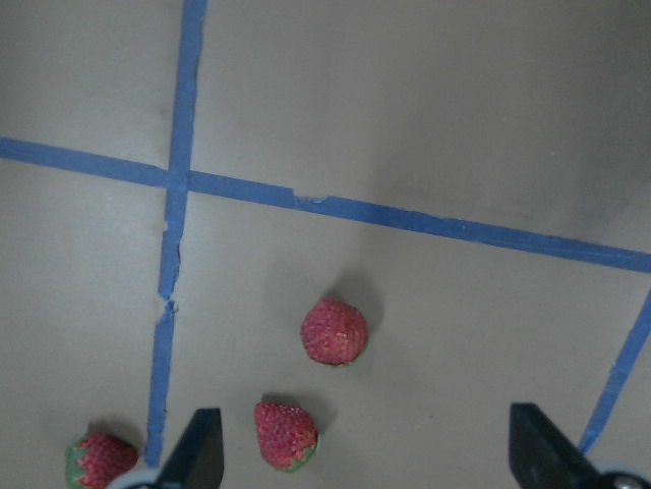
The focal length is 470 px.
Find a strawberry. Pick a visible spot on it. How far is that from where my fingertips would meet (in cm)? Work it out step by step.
Where the fingertips would meet: pixel (362, 416), depth: about 16.0 cm
Strawberry: pixel (288, 435), depth: about 23.8 cm
Forward = object depth - fingertip depth = 23.8 - 16.0 = 7.8 cm
Right of the fingertips: about -3.2 cm
Down from the fingertips: about 3.8 cm
Total distance = sqrt(forward^2 + right^2 + down^2) = sqrt(7.8^2 + (-3.2)^2 + 3.8^2) = 9.2 cm
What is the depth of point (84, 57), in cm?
20.3
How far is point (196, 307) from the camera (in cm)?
24.1
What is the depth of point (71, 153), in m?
0.216
